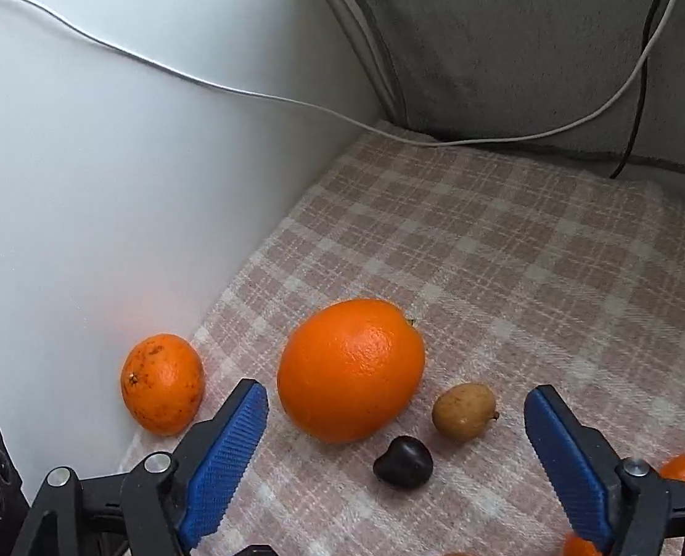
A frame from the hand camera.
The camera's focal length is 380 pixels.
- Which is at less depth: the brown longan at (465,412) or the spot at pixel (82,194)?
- The brown longan at (465,412)
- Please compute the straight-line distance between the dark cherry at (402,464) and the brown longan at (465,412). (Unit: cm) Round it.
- 4 centimeters
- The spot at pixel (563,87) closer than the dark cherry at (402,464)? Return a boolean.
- False
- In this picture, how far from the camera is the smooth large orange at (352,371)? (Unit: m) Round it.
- 0.16 meters
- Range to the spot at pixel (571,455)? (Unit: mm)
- 67 millimeters
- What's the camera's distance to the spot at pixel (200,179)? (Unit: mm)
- 273 millimeters
